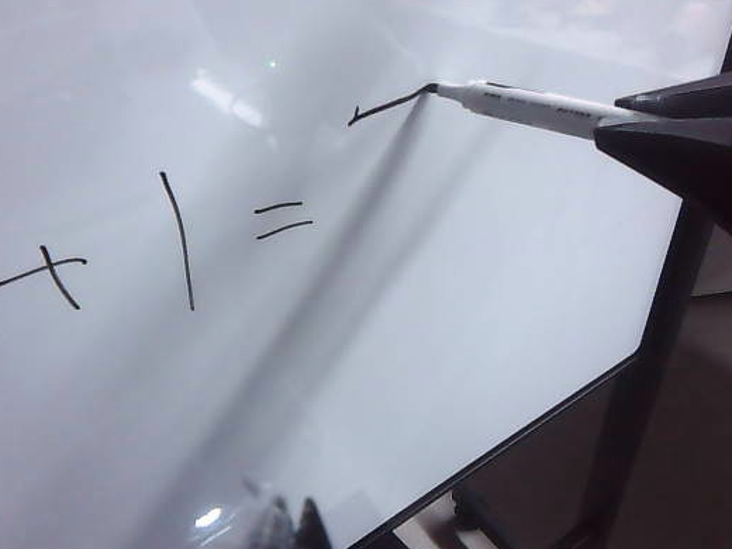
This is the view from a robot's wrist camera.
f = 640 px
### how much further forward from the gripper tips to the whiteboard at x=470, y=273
Approximately 29.8 cm

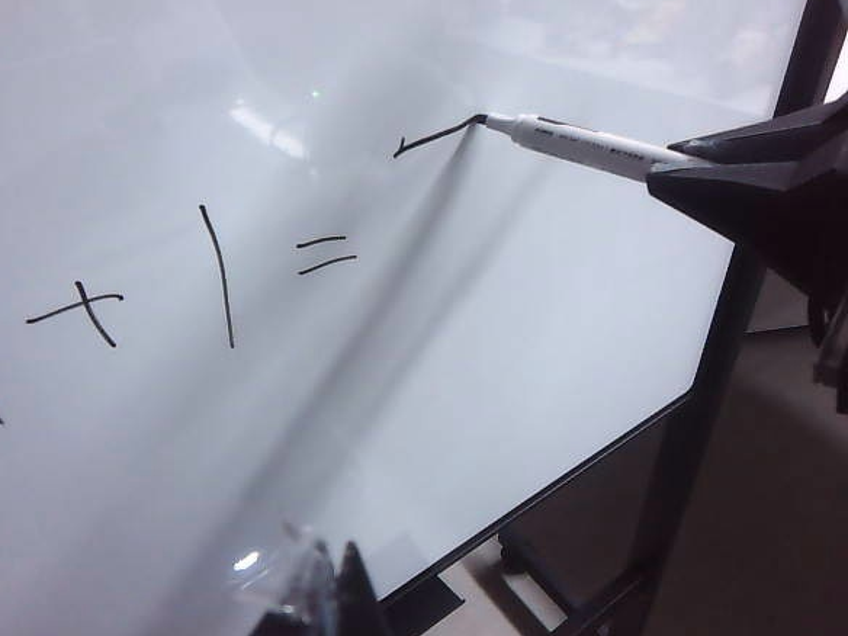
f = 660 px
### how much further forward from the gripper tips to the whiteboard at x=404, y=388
Approximately 24.9 cm

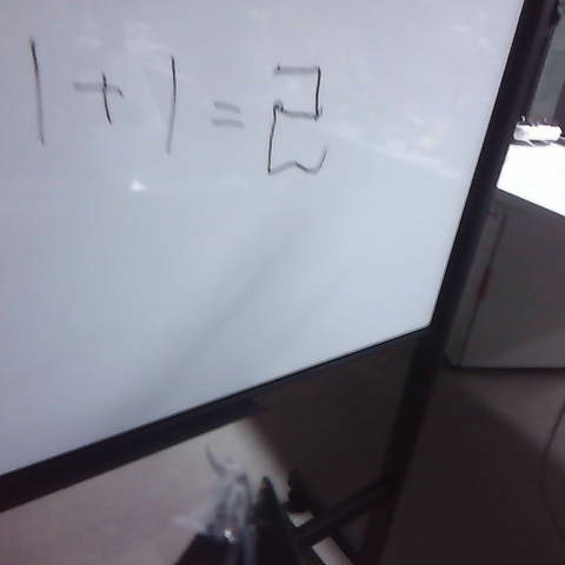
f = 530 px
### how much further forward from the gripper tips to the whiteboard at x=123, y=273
Approximately 33.0 cm

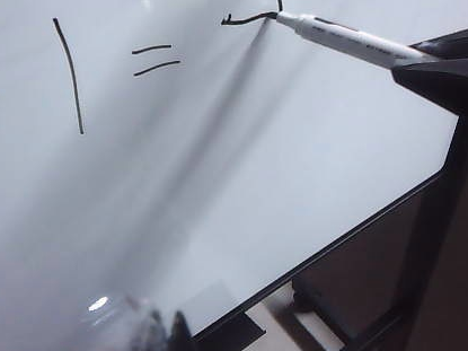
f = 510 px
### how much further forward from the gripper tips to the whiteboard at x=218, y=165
Approximately 25.4 cm

